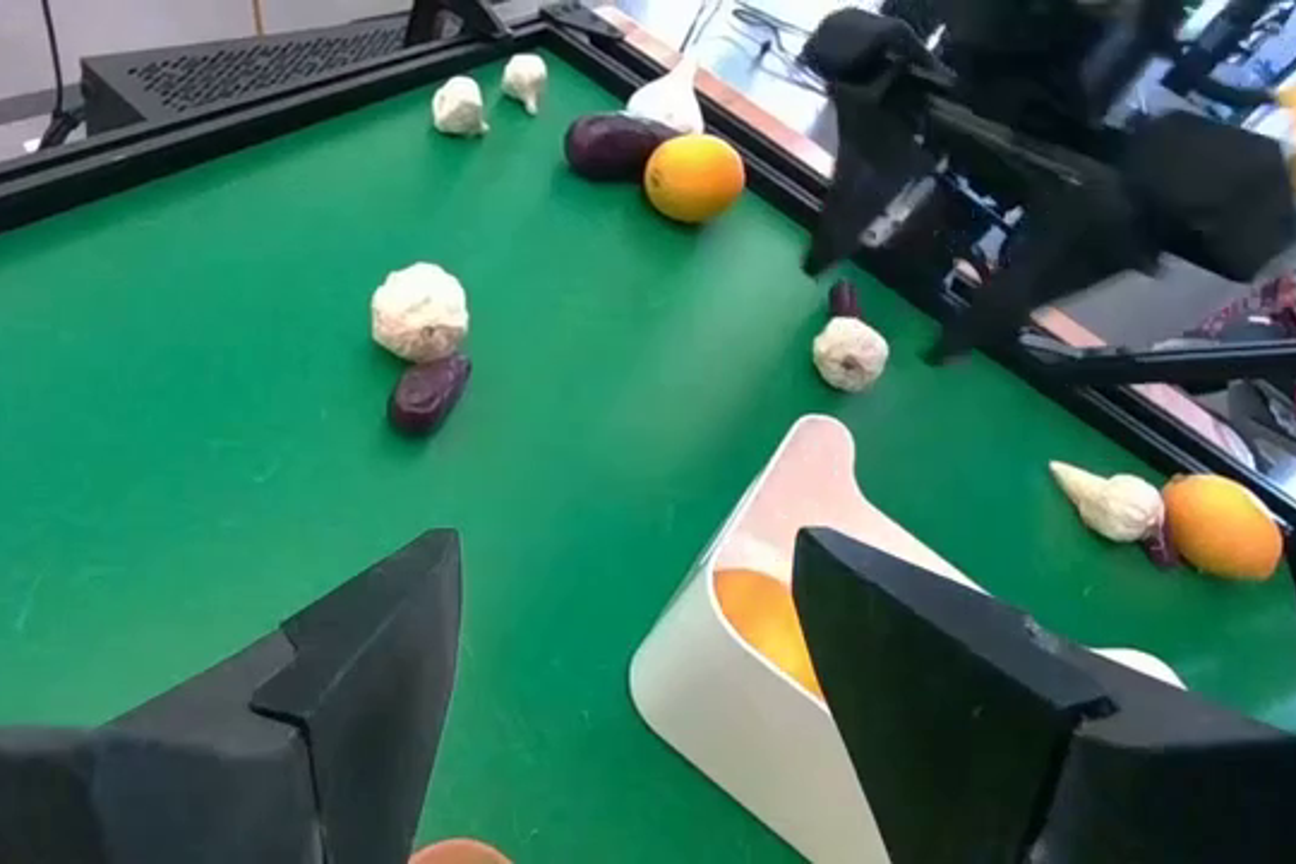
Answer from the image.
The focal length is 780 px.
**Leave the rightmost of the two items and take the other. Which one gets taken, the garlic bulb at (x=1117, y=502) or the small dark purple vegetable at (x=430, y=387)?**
the small dark purple vegetable

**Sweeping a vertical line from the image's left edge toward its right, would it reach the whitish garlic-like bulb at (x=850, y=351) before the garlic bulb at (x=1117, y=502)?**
yes

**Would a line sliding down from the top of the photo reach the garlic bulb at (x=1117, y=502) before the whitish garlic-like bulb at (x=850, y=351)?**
no

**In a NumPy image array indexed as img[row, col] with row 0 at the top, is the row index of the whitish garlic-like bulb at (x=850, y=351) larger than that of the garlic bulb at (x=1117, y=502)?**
no

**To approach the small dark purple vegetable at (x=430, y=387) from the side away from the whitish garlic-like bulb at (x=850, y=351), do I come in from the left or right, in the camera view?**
left

